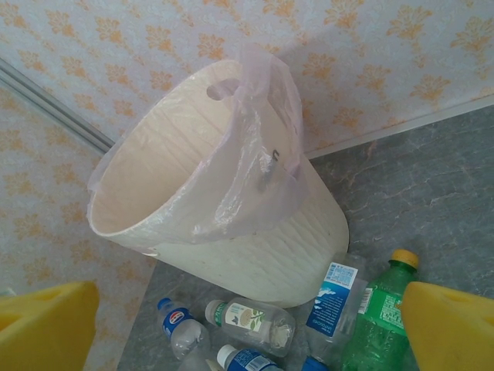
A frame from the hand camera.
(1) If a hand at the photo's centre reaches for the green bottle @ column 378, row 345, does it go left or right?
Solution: right
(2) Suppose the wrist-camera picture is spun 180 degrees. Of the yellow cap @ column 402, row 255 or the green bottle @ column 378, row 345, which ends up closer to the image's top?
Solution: the green bottle
